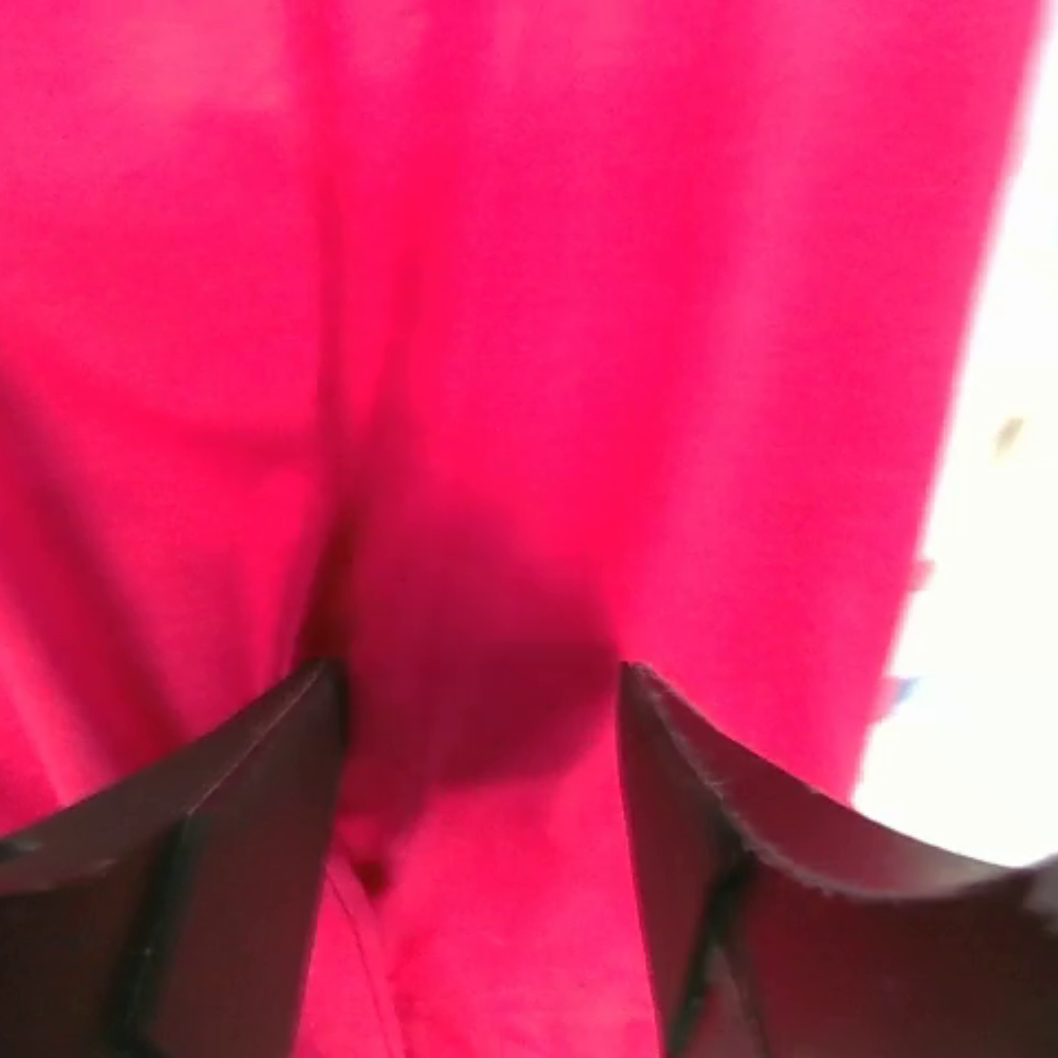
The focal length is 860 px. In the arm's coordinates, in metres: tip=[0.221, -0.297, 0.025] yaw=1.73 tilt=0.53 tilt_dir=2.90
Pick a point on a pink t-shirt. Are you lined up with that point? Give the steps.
Pink t-shirt: at (490, 351)
Going straight down, the gripper lands at: (469, 653)
Error right in the picture ≈ 0.005 m
Error up in the picture ≈ 0.054 m
Picture right, in the arm's axes = (cos(yaw), sin(yaw)) = (cos(1.73), sin(1.73)) = (-0.159, 0.987)
Picture up, in the arm's axes = (-sin(yaw), cos(yaw)) = (-0.987, -0.159)
Move = error right × picture right + error up × picture up = 0.005 × (-0.159, 0.987) + 0.054 × (-0.987, -0.159) = (-0.054, -0.004) m
Target = tip + move = (0.221, -0.297) + (-0.054, -0.004) = (0.167, -0.301) m
Length of the move = √((-0.054)² + (-0.004)²) = 0.054 m
Lined up (within 0.02 m)? 0.054 ≥ 0.02, so no
